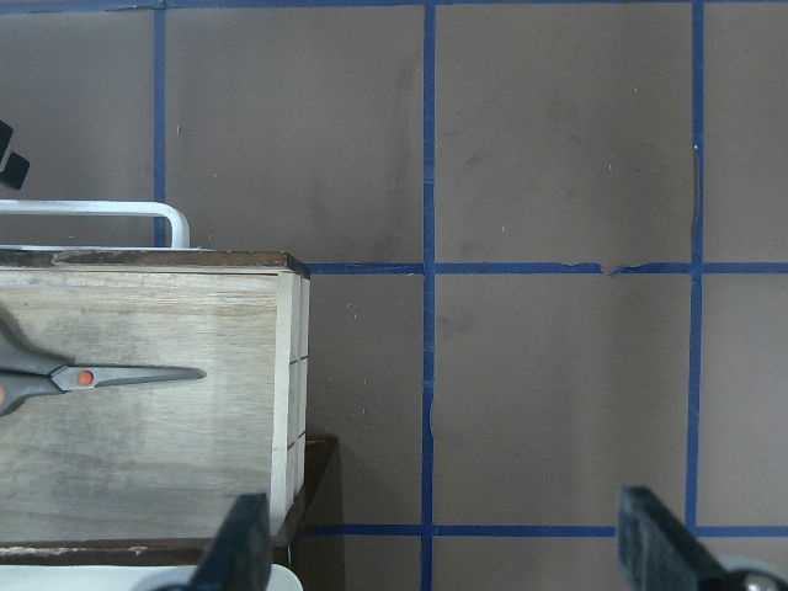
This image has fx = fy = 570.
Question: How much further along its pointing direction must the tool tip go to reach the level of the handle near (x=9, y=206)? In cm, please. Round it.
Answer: 23 cm

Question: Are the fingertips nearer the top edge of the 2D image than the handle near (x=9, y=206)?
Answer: no

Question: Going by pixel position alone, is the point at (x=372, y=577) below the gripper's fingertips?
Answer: yes

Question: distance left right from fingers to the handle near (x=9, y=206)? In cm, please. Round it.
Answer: left by 27 cm

